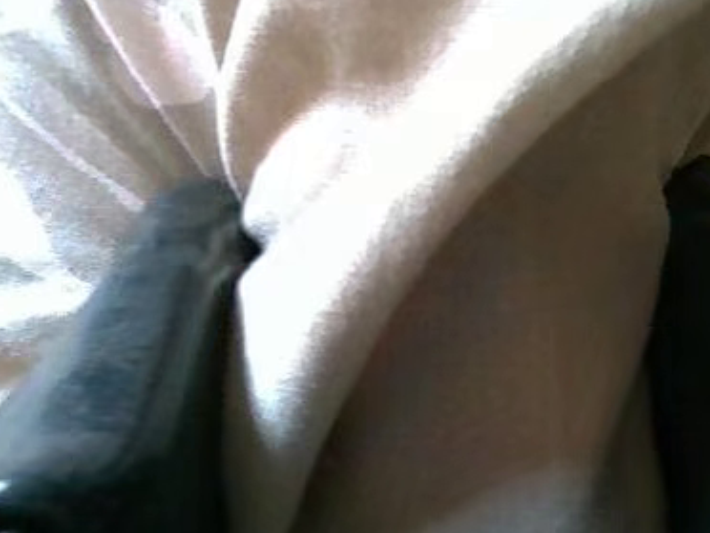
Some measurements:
Prompt: What's the range from the camera to the surface at 651,373? A rough figure will do.
Response: 70 mm

Prompt: How far from the camera would you say the surface at 102,237 is? A rough figure will do.
Response: 90 mm

Prompt: Estimate how far from the lens the surface at 325,302 is. A rough figure will do.
Response: 59 mm

Prompt: Need depth of the surface at 695,209 from the camera. A rough figure will do.
Response: 74 mm

Prompt: How far back from the lens is the surface at 142,125? A rough figure will do.
Response: 88 mm

Prompt: At what distance from the camera does the surface at 625,184 appear? A rough figure will do.
Response: 68 mm

